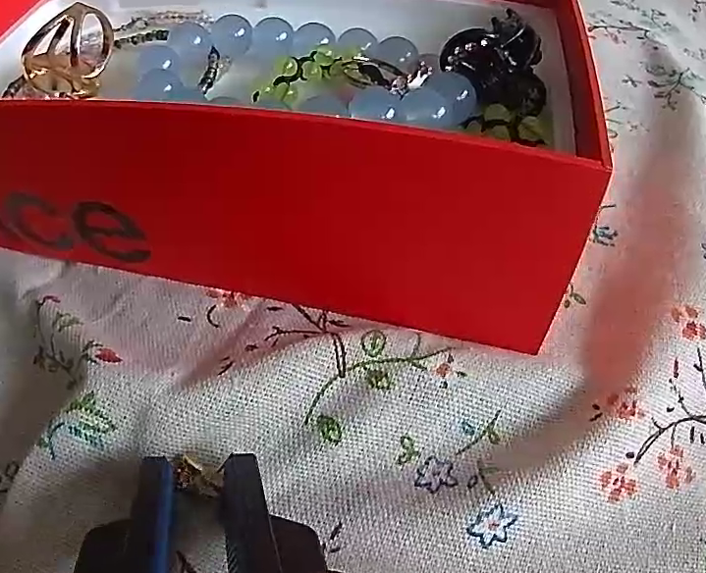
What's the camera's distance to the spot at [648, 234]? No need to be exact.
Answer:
167 mm.
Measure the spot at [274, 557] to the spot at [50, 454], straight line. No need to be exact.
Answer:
56 mm.
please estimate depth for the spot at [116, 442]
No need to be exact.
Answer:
113 mm.
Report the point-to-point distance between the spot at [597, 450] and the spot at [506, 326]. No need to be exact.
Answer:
35 mm.
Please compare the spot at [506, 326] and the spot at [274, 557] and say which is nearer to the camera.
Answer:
The spot at [274, 557].
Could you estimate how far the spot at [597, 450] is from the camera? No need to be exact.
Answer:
123 mm.
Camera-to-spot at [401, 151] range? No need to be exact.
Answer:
104 mm.
